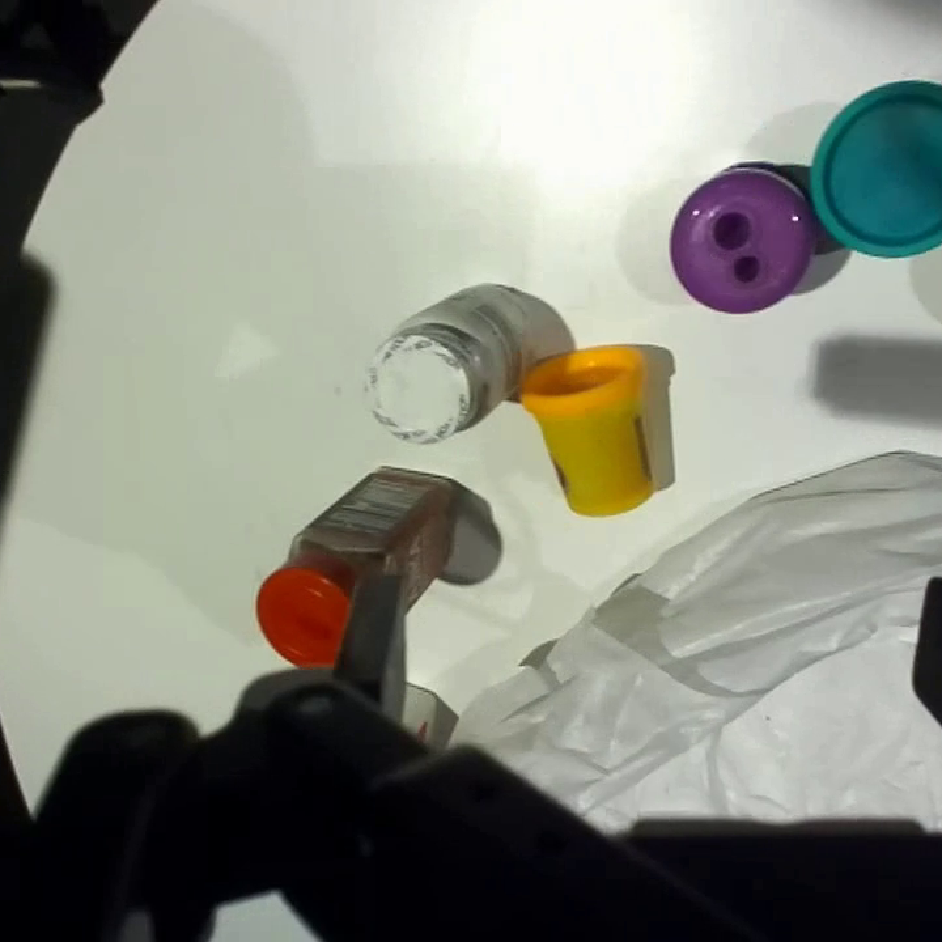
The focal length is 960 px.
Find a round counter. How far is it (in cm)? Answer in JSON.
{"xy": [191, 470], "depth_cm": 48.6}
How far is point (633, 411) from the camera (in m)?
0.36
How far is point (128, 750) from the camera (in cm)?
10.3
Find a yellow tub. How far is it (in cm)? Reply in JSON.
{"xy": [601, 437], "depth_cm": 35.8}
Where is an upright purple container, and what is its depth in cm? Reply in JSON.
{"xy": [746, 241], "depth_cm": 31.0}
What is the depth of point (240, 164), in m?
0.42
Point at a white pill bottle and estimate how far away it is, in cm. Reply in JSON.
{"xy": [465, 357], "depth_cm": 31.9}
